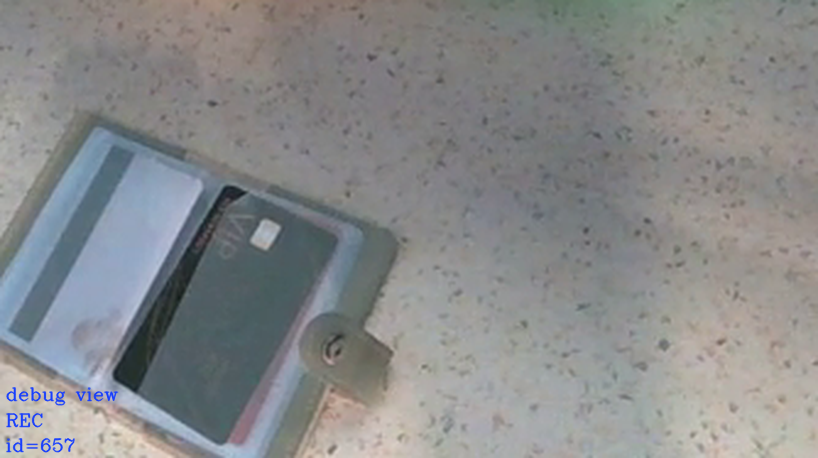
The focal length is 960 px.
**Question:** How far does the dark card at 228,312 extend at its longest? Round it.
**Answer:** 3 inches

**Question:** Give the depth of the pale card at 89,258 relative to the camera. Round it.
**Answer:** 15 inches

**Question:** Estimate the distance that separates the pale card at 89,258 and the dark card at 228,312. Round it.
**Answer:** 3 inches

